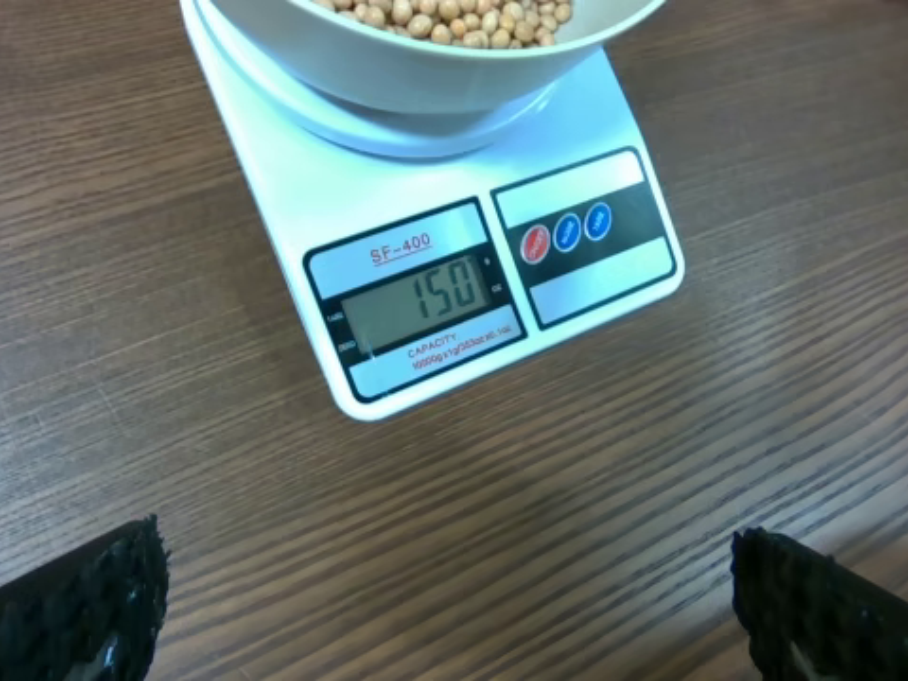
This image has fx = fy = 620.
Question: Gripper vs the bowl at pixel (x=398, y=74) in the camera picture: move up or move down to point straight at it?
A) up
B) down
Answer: A

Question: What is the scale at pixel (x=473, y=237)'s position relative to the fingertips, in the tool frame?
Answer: right by 3mm / up by 8mm / forward by 147mm

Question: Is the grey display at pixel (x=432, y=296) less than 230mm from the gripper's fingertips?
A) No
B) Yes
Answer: B

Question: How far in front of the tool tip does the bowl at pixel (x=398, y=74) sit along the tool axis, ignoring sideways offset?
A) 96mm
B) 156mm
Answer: A

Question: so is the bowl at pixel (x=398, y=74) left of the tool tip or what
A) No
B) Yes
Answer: B

